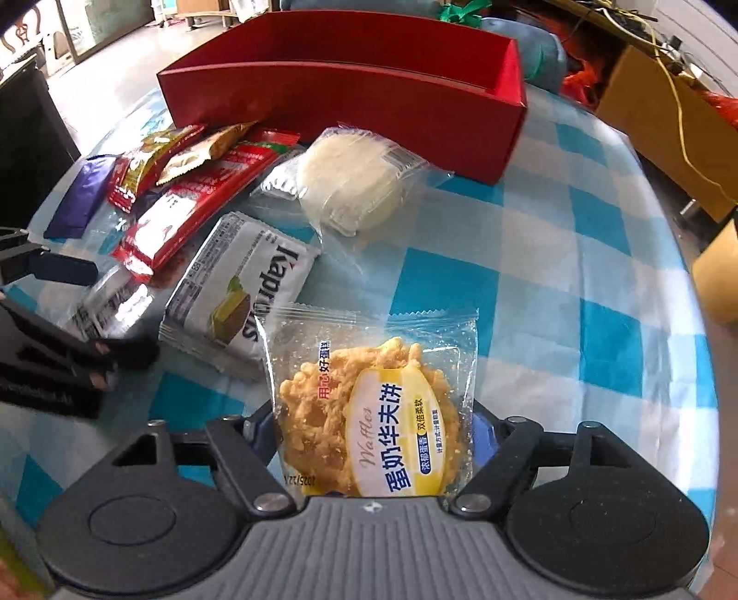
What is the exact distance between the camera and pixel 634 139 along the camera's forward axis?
540mm

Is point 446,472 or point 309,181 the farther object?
point 309,181

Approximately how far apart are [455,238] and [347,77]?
124 millimetres

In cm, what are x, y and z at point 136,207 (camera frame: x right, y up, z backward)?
(-16.7, 8.1, -19.2)

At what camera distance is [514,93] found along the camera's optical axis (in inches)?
7.20

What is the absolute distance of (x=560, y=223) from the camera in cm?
21.1

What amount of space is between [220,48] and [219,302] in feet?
0.922

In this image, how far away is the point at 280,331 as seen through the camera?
0.148 meters

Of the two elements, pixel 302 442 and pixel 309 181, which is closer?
pixel 302 442

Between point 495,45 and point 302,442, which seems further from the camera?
point 495,45

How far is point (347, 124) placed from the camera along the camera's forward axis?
0.688ft

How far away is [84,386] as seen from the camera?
0.101 meters

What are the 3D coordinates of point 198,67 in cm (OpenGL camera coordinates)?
(-13.2, 19.2, -18.3)

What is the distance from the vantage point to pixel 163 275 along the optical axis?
167mm

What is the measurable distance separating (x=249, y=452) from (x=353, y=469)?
0.044 metres

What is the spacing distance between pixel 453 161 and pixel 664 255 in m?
0.192

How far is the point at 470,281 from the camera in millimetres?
187

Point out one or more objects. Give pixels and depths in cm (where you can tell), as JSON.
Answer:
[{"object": "round table", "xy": [577, 277], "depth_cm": 19.3}, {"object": "clear waffle packet", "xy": [369, 416]}]
